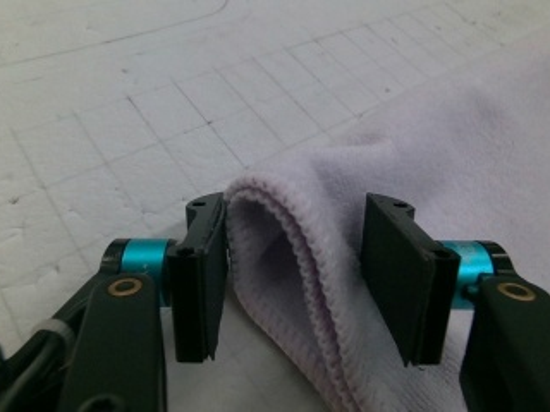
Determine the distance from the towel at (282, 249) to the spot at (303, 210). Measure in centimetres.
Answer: Around 1.3 cm, point to point.
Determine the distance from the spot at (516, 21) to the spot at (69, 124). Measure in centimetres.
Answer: Around 28.3 cm, point to point.
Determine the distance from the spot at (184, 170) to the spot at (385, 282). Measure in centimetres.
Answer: Around 7.4 cm, point to point.
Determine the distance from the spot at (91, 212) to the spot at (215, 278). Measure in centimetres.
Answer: Around 5.4 cm, point to point.
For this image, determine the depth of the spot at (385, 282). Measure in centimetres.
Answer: About 8.5 cm.
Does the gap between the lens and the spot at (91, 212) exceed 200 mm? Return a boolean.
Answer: False
